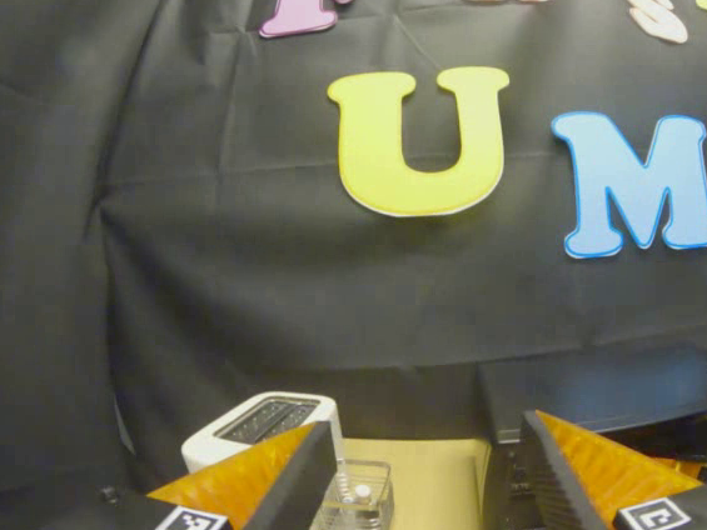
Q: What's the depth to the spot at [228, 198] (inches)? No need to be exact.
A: 29
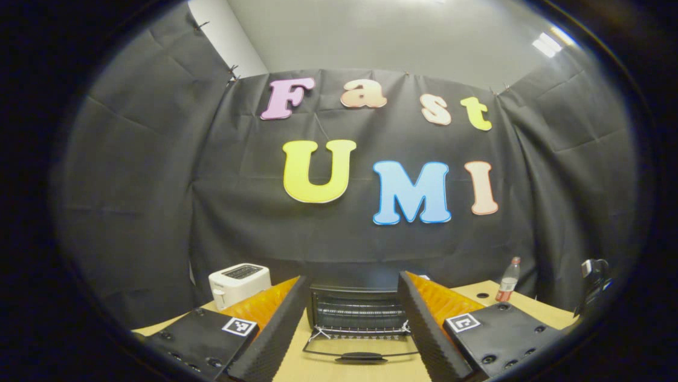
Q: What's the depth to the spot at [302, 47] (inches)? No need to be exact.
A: 74
